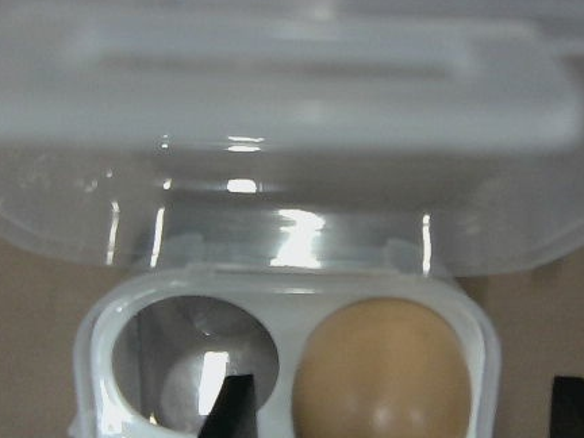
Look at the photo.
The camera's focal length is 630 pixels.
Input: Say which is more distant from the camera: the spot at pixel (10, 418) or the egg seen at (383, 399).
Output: The spot at pixel (10, 418).
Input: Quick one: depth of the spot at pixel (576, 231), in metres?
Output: Approximately 0.178 metres.
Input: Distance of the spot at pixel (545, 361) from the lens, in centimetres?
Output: Approximately 19.1 centimetres.
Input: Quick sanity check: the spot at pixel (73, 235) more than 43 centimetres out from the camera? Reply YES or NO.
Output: NO.
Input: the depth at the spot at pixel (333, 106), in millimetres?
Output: Approximately 166 millimetres.
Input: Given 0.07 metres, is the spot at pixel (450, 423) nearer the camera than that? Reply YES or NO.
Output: NO.
